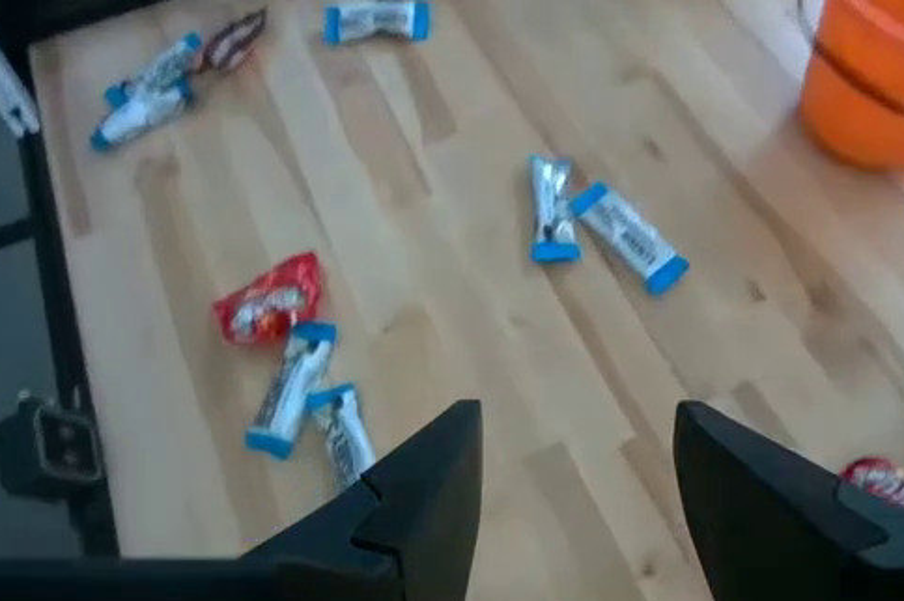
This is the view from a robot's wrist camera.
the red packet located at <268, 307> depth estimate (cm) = 41.7
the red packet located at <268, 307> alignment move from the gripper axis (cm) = left by 19.5; down by 7.6
